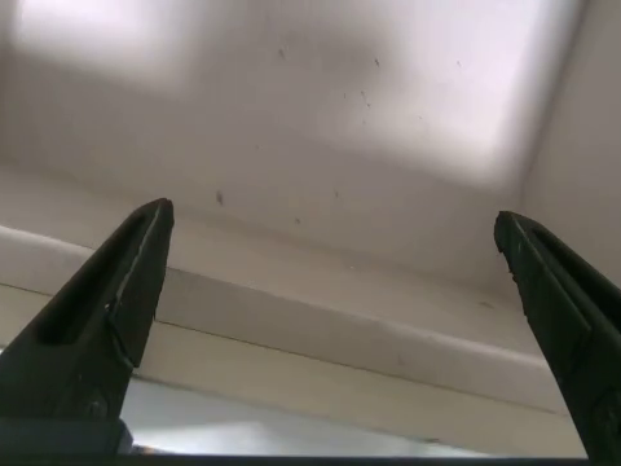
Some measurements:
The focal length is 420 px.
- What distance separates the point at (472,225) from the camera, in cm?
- 25.6 cm
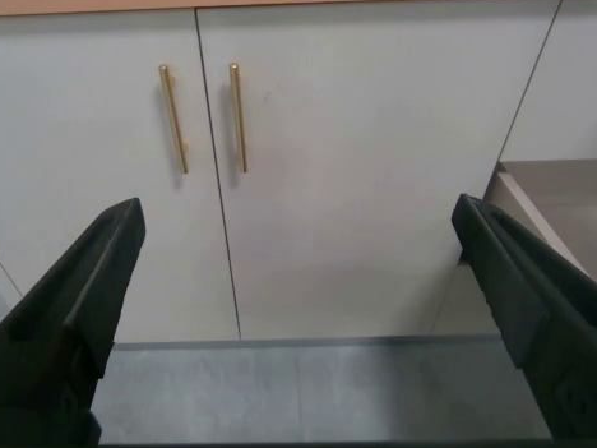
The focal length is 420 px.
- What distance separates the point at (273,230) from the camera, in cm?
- 65.4 cm
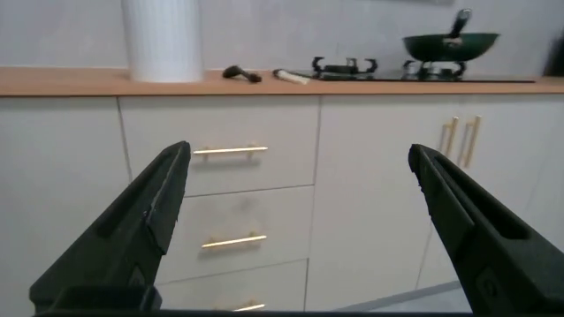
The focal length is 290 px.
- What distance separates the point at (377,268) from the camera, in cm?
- 95.5 cm
